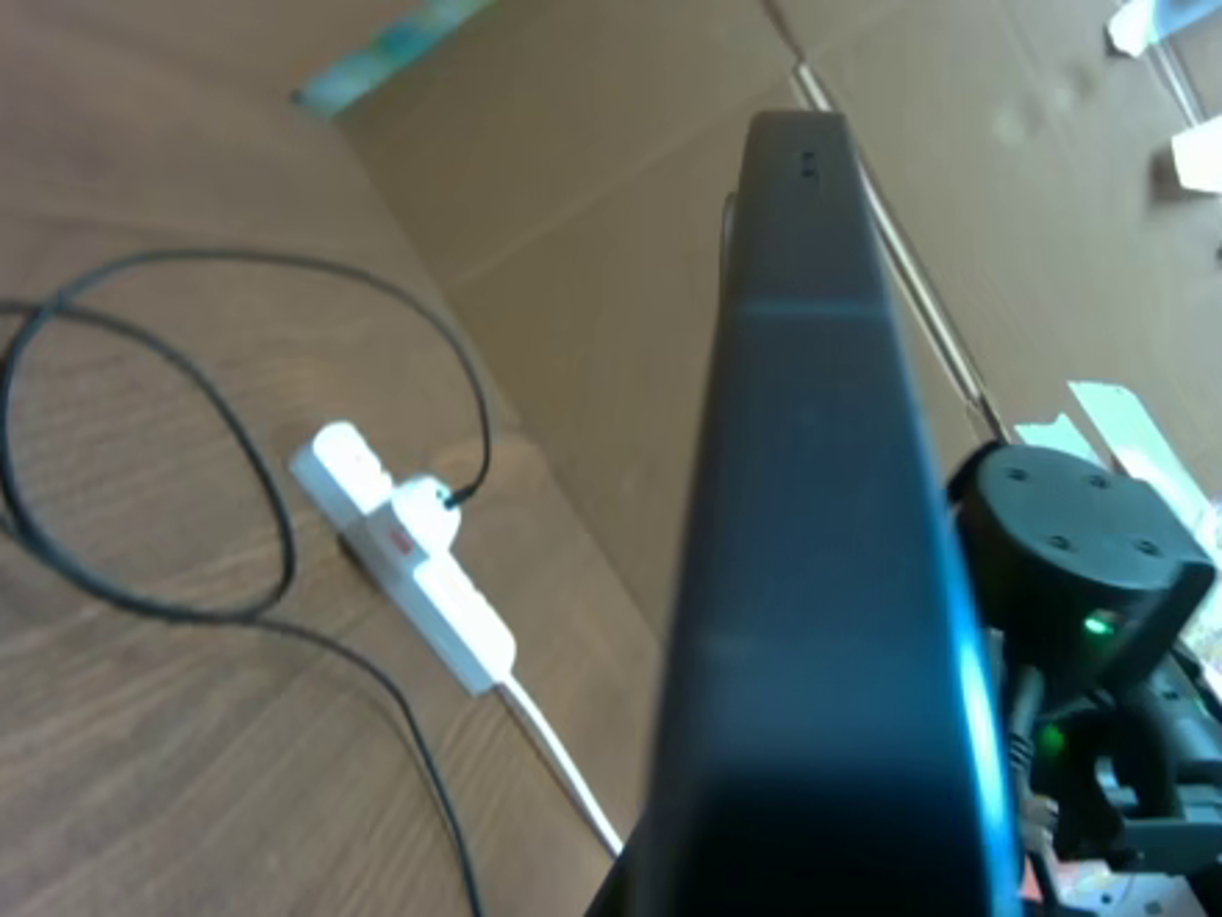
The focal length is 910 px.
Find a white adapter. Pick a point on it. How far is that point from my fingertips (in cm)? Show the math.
Where the fingertips would meet: at (718, 821), depth ≈ 9.5 cm
White adapter: at (395, 518), depth ≈ 56.7 cm
Ahead = object depth - fingertip depth = 56.7 - 9.5 = 47.2 cm
Right of the fingertips ≈ -20.8 cm
Down from the fingertips ≈ -2.3 cm
Distance = √(ahead² + right² + down²) = √(47.2² + (-20.8)² + (-2.3)²) = 51.6 cm
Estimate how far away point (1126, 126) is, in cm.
85.1
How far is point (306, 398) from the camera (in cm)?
62.5
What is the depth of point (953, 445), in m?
0.94
